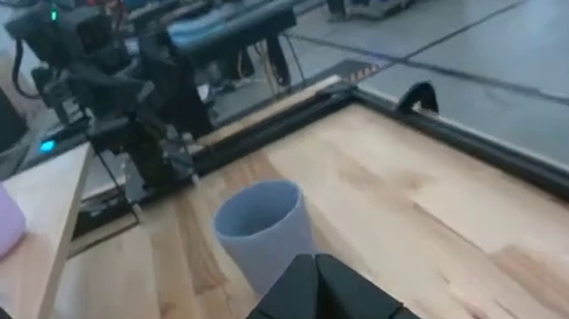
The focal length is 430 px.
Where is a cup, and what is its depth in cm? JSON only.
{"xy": [271, 246], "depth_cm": 36.5}
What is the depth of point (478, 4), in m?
3.71
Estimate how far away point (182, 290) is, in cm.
49.4
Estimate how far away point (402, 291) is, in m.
0.38
